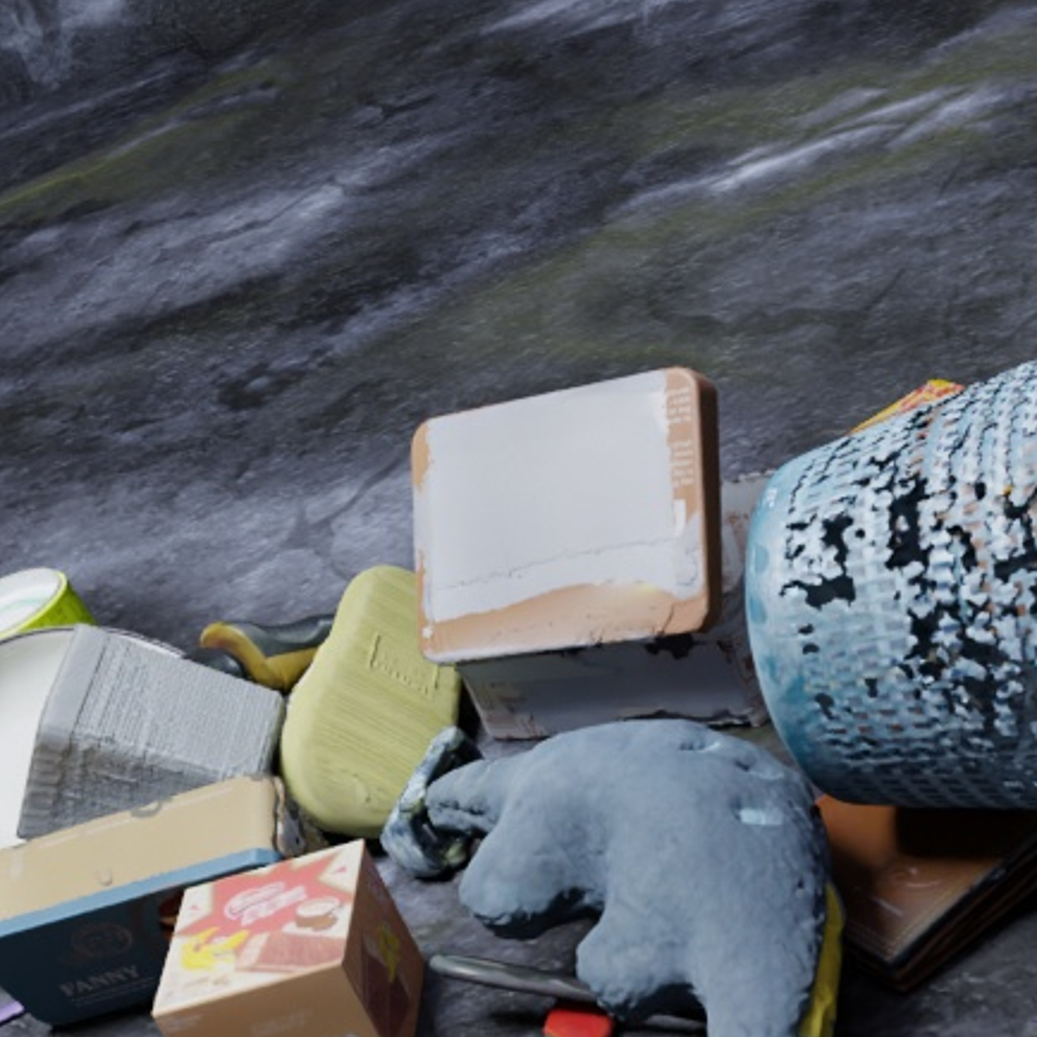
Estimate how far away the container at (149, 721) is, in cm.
112.6
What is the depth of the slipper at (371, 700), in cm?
118.9
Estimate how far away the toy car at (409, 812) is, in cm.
111.5
